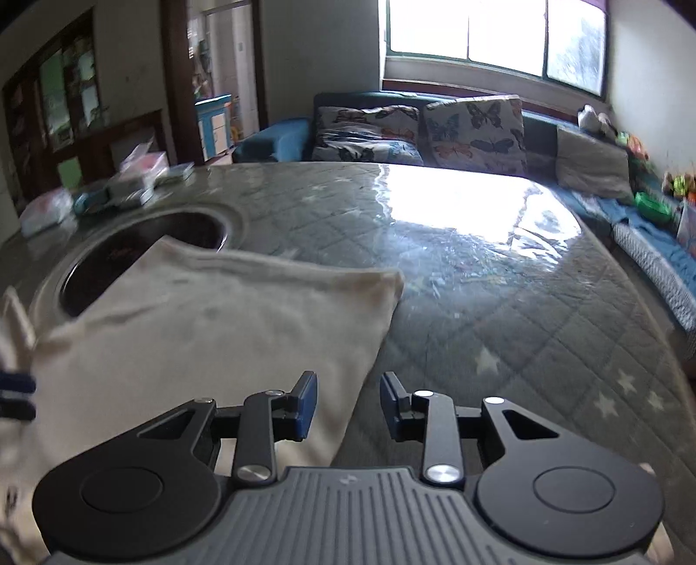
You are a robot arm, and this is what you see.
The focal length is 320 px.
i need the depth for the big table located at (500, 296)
Roughly 0.27 meters.
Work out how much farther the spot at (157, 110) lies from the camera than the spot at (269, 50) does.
Roughly 0.31 meters.
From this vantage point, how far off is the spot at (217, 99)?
Roughly 2.79 meters.
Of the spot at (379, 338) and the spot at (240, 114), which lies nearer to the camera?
The spot at (379, 338).
